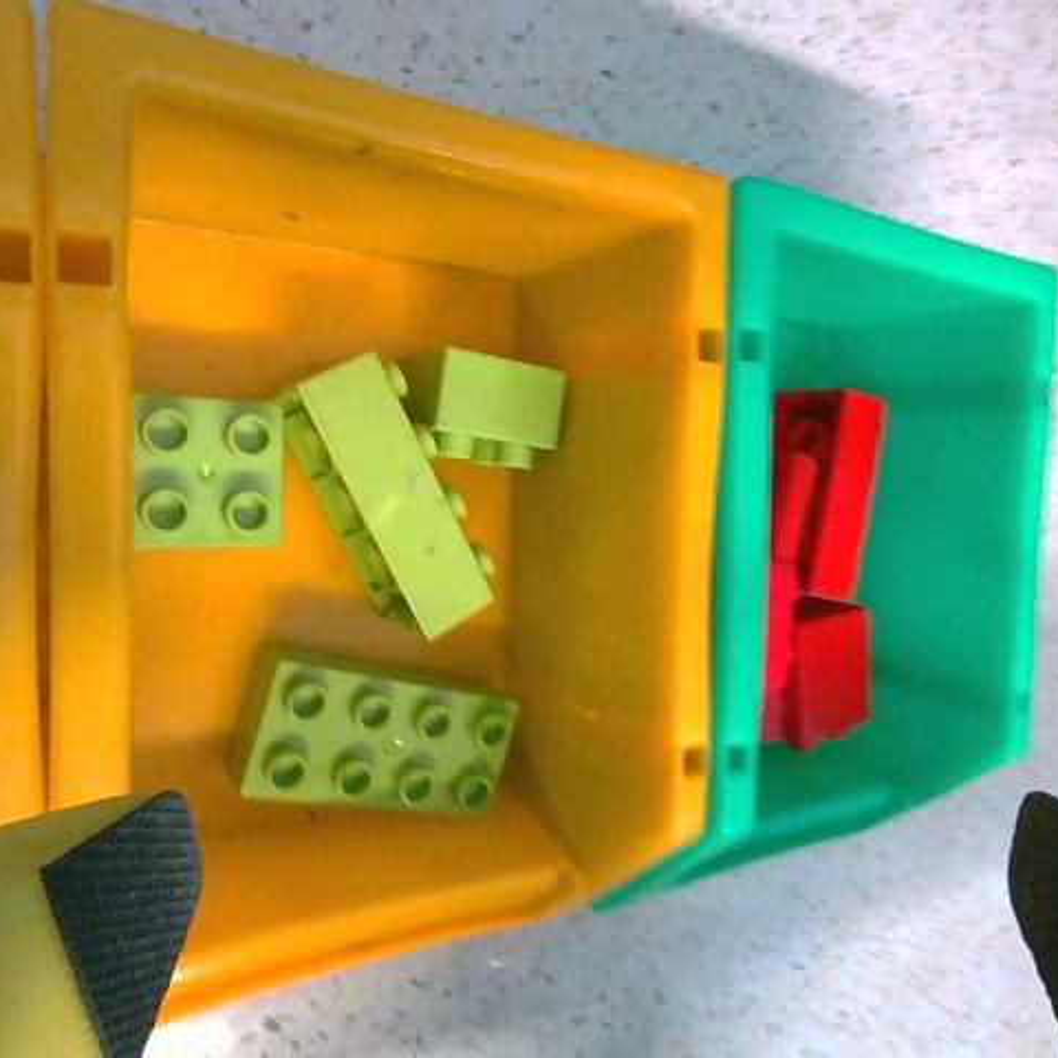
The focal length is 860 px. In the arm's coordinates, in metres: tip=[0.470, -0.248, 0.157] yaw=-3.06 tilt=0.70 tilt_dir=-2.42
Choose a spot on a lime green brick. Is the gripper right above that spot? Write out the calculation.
Lime green brick: at (336, 728)
Spot straight below the gripper: (293, 634)
Error right in the image: about 0.005 m
Error up in the image: about -0.021 m
Image right, in the arm's axes = (cos(yaw), sin(yaw)) = (cos(-3.06), sin(-3.06)) = (-0.997, -0.082)
Image up, in the arm's axes = (-sin(yaw), cos(yaw)) = (0.082, -0.997)
Move = error right * image right + error up * image up = 0.005 * (-0.997, -0.082) + (-0.021) * (0.082, -0.997) = (-0.007, 0.021) m
New position = tip + move = (0.470, -0.248) + (-0.007, 0.021) = (0.463, -0.227) m
Distance to move = sqrt((-0.007)^2 + 0.021^2) = 0.022 m
Lined up (within 0.02 m)? 0.022 >= 0.02, so no
